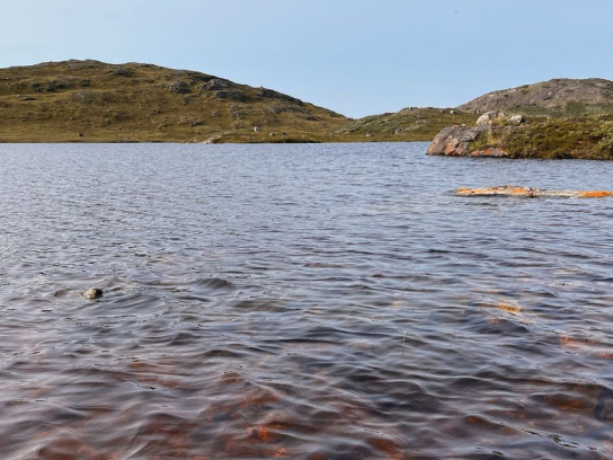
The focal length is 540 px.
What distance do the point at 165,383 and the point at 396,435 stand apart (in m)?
3.50

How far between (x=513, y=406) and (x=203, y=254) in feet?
38.9

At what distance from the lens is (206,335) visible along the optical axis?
9872 mm

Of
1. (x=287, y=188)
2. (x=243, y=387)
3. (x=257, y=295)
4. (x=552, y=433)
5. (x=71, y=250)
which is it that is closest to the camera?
(x=552, y=433)

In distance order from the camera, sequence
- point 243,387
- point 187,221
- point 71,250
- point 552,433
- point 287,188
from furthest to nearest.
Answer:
1. point 287,188
2. point 187,221
3. point 71,250
4. point 243,387
5. point 552,433

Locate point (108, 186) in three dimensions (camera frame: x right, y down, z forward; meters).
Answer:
(-13.84, -3.04, 38.50)

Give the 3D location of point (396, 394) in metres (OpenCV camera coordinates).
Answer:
(1.23, 2.24, 7.32)

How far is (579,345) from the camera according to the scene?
875 cm

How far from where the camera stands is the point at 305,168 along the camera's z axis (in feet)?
184

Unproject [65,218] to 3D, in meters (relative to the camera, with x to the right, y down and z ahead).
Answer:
(-10.67, -0.53, 24.50)

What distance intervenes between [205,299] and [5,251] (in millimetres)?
9173

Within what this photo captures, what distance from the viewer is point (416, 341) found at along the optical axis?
927cm

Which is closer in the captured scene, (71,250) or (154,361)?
(154,361)

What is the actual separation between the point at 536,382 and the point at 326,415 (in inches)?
121

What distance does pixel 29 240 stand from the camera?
19.5 m

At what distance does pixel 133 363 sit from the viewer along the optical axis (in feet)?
28.5

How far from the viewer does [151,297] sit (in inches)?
494

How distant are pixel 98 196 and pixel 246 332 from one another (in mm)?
25452

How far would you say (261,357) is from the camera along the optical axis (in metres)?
8.73

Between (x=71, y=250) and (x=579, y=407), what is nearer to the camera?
(x=579, y=407)

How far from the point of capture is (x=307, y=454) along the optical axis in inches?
235

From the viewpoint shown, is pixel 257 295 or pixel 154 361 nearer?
pixel 154 361

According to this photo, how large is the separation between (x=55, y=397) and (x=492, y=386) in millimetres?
6055
